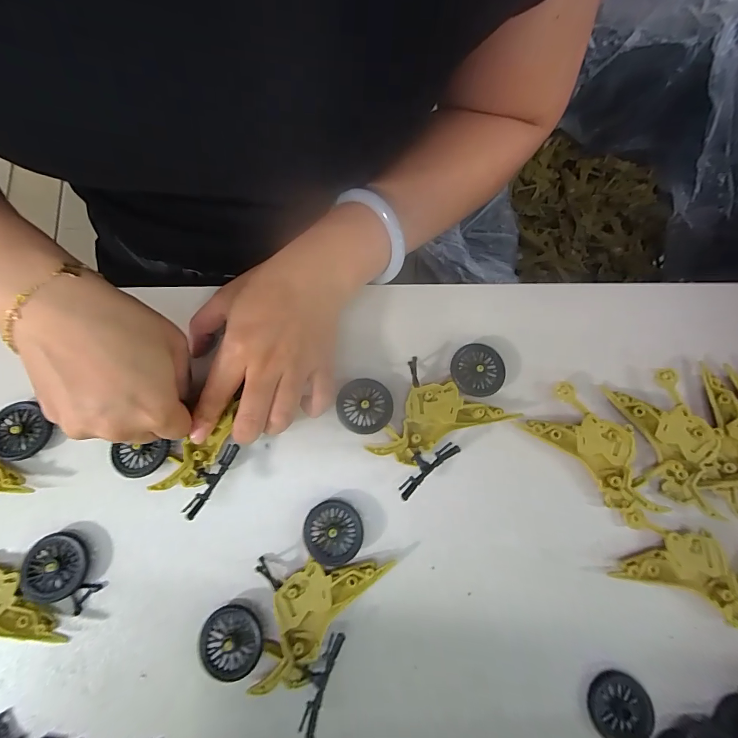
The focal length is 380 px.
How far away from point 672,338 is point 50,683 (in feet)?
1.556

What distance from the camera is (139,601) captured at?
234 millimetres

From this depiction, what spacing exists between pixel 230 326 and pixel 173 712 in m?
0.231

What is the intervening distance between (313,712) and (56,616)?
0.538 ft

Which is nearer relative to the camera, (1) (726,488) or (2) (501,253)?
(1) (726,488)

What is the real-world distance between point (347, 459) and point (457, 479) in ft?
0.245

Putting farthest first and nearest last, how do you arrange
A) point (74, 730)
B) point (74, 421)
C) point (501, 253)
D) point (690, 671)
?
1. point (501, 253)
2. point (690, 671)
3. point (74, 730)
4. point (74, 421)

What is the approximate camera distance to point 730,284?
0.996ft

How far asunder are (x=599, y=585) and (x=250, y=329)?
273mm

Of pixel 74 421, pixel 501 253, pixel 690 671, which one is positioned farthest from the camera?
pixel 501 253

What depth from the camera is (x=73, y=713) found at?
21.9cm

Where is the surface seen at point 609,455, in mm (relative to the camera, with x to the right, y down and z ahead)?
(159, 57, 258)

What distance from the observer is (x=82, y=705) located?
221 mm

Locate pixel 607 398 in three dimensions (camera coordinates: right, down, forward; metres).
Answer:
(0.169, 0.021, 0.276)

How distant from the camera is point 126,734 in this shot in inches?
8.57

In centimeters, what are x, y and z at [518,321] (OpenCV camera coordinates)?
(11.2, -3.6, 29.0)

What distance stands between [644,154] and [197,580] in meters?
0.874

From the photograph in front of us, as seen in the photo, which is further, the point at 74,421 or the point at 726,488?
the point at 726,488

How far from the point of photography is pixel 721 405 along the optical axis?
0.886 feet

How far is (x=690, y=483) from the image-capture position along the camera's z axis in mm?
255

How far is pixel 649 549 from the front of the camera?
0.250m

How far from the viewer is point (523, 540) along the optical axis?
256 millimetres
